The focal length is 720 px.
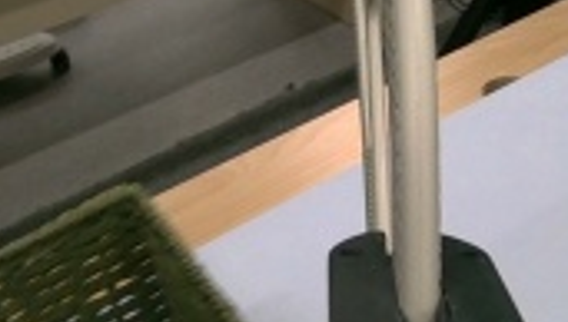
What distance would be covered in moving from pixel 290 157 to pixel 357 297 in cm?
51.0

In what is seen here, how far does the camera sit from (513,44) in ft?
2.287

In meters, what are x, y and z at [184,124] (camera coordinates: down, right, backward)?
(-0.080, -0.227, -1.716)

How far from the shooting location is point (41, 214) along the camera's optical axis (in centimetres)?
152.2

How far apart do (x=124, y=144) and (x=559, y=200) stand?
4.292ft

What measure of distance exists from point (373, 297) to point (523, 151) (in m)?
0.486

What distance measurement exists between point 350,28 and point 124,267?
1665 mm

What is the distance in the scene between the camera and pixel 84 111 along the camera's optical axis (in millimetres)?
1811

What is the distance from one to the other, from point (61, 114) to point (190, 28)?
1.543 feet

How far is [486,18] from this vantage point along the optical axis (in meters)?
1.630

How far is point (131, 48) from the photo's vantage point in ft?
6.663

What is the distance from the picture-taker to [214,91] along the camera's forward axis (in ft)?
5.941

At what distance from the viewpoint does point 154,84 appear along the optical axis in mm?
1868

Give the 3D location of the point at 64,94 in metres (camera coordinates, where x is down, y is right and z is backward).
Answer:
(-0.160, -0.544, -1.876)

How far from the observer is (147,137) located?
1.692m

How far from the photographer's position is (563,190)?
1.647 ft

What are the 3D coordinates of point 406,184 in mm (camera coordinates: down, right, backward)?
(3, 15, -86)

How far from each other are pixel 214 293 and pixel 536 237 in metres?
0.258
